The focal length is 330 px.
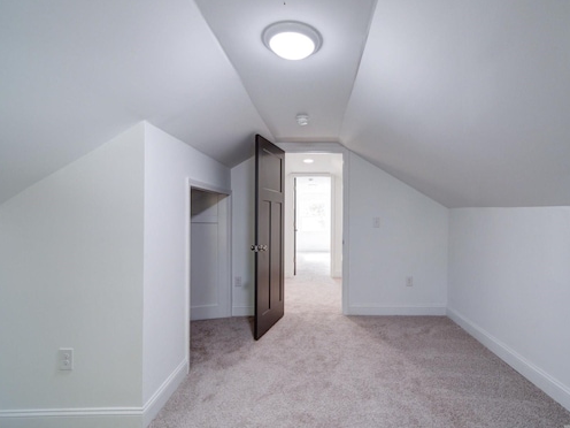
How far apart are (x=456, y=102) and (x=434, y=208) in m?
2.50

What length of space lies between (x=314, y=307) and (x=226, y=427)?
2539 mm

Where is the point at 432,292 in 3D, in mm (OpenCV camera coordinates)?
(1822, 966, 3917)

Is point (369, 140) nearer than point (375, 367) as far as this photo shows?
No

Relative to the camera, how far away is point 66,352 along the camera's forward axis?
6.59 feet

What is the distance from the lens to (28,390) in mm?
2016

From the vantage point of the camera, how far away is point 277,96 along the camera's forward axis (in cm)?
251

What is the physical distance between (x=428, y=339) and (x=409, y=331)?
10.1 inches

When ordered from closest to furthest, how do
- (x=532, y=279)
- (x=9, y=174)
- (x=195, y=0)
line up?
(x=195, y=0) < (x=9, y=174) < (x=532, y=279)

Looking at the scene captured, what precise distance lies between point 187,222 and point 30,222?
944 mm

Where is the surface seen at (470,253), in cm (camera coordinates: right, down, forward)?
(194, 41, 329)

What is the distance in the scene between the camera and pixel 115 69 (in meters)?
1.53

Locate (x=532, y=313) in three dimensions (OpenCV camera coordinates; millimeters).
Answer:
(1828, 732, 2284)

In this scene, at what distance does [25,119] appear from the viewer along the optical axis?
5.04ft

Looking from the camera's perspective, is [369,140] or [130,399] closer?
[130,399]

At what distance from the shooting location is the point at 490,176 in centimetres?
224

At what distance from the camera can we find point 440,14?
119 cm

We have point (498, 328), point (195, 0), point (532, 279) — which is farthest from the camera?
point (498, 328)

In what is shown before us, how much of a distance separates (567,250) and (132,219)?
268 cm

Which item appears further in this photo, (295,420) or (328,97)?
(328,97)

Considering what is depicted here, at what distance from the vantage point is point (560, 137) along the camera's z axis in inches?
54.9

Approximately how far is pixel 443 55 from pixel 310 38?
0.62 m

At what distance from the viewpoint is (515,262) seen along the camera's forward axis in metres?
2.51
